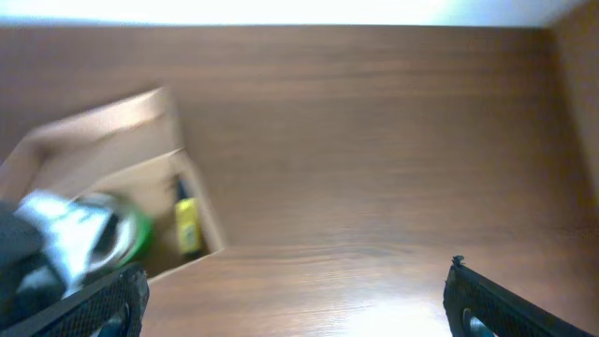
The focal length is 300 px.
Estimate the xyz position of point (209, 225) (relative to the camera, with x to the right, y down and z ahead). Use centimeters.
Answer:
(-13.3, 8.8, 46.3)

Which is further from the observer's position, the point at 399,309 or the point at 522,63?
the point at 522,63

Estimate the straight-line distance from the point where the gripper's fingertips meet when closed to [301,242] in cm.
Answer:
38.9

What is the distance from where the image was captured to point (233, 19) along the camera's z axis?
53.3cm

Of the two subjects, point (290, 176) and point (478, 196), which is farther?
point (478, 196)

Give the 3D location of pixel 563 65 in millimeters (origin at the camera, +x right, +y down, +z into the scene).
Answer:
(543, -208, 612)

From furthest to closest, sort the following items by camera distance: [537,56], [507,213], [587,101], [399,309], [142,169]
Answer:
[537,56] > [587,101] > [507,213] > [399,309] > [142,169]

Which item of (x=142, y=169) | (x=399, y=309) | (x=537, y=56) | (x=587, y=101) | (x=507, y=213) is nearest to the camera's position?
(x=142, y=169)

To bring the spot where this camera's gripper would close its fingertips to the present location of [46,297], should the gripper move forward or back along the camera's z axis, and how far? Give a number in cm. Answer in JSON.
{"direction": "forward", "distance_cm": 12.6}

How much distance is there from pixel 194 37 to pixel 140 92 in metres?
0.132

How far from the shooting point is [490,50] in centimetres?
60.5

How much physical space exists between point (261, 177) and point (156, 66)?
257 mm

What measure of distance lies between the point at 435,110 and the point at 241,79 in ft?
1.169

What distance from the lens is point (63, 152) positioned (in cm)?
44.7

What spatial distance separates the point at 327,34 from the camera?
22.13 inches

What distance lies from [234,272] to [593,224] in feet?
2.110

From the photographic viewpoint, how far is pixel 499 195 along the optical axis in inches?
21.13

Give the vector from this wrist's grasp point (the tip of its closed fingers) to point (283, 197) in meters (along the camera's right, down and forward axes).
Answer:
(-0.021, 0.012, 0.391)

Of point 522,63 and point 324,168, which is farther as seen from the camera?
point 522,63

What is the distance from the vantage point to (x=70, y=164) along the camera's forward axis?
16.17 inches

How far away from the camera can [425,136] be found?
543 mm

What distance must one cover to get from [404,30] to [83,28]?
0.574m

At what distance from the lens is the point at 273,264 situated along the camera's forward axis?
46.2cm

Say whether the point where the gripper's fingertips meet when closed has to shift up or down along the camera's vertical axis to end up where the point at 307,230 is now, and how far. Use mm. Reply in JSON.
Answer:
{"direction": "down", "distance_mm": 65}

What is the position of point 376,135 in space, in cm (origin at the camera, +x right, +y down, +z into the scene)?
(14.0, -5.6, 53.1)

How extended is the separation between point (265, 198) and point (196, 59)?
26.7 cm

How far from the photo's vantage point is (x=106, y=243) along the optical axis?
1.191 feet
